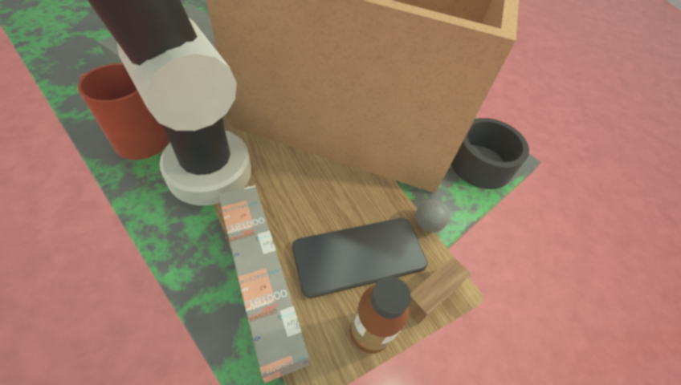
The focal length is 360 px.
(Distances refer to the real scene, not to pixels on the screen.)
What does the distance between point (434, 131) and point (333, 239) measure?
0.17 meters

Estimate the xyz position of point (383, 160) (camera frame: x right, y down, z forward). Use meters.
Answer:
(0.056, -0.041, 0.462)

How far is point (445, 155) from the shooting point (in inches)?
16.56

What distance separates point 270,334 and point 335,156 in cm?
25.1

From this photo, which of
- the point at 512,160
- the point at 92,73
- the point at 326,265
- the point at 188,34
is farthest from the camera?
the point at 512,160

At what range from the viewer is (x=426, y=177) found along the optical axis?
1.508 feet

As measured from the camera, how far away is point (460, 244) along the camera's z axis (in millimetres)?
1343

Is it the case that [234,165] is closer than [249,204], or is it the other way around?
[249,204]

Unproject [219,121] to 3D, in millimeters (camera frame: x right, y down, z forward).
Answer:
(-129, -76, 382)

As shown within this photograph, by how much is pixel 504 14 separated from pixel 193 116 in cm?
30.2

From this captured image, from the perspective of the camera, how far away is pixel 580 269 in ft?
4.36

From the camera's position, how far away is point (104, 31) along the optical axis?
0.62 metres

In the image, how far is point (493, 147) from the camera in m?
0.53

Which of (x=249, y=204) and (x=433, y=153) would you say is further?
(x=433, y=153)

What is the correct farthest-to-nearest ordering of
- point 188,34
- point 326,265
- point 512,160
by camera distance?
point 512,160 > point 326,265 > point 188,34

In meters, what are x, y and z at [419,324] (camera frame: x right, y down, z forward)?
(0.083, 0.138, 0.372)

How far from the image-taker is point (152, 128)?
0.45 meters

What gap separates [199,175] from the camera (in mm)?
414

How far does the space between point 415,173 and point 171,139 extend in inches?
11.44

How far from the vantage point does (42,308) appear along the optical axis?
107.2cm

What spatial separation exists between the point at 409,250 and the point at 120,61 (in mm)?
481

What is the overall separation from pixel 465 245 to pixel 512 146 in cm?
90.8
